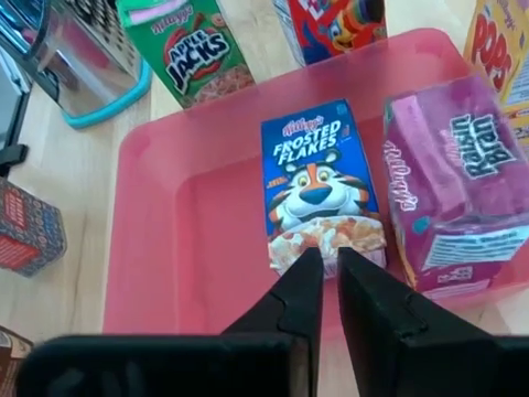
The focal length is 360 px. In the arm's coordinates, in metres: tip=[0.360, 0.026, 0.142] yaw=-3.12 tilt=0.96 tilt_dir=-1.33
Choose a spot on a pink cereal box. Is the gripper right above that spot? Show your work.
Pink cereal box: pixel (462, 193)
Spot straight below the gripper: (375, 346)
Offset right in the image ≈ 0.048 m
Offset up in the image ≈ 0.029 m
Image right, in the arm's axes = (cos(yaw), sin(yaw)) = (cos(-3.12), sin(-3.12)) = (-1.000, -0.022)
Image up, in the arm's axes = (-sin(yaw), cos(yaw)) = (0.022, -1.000)
Move = offset right × image right + offset up × image up = 0.048 × (-1.000, -0.022) + 0.029 × (0.022, -1.000) = (-0.047, -0.030) m
New position = tip + move = (0.360, 0.026) + (-0.047, -0.030) = (0.313, -0.004) m
Length of the move = √((-0.047)² + (-0.030)²) = 0.056 m
Lined up (within 0.02 m)? 0.056 ≥ 0.02, so no
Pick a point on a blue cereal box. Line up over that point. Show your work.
Blue cereal box: pixel (317, 181)
Spot straight below the gripper: (375, 346)
Offset right in the image ≈ -0.022 m
Offset up in the image ≈ 0.096 m
Image right, in the arm's axes = (cos(yaw), sin(yaw)) = (cos(-3.12), sin(-3.12)) = (-1.000, -0.022)
Image up, in the arm's axes = (-sin(yaw), cos(yaw)) = (0.022, -1.000)
Move = offset right × image right + offset up × image up = -0.022 × (-1.000, -0.022) + 0.096 × (0.022, -1.000) = (0.024, -0.096) m
New position = tip + move = (0.360, 0.026) + (0.024, -0.096) = (0.384, -0.070) m
Length of the move = √(0.024² + (-0.096)²) = 0.099 m
Lined up before moving (within 0.02 m)? 0.099 ≥ 0.02, so no
